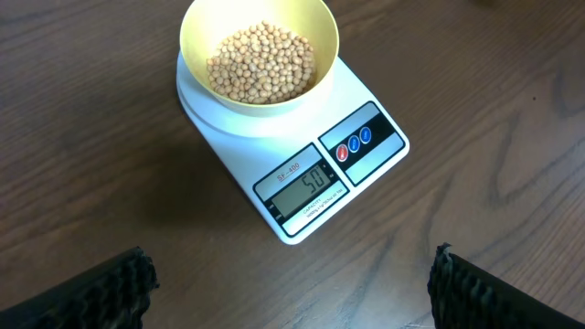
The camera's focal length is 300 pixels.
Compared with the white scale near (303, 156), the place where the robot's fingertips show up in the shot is lower.
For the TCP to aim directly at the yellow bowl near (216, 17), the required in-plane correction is 7 centimetres to the left and 7 centimetres up.
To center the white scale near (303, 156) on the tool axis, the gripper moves 1 centimetre to the right and 4 centimetres down.
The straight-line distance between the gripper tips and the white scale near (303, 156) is 17 centimetres.
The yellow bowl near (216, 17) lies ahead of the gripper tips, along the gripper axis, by 20 centimetres.
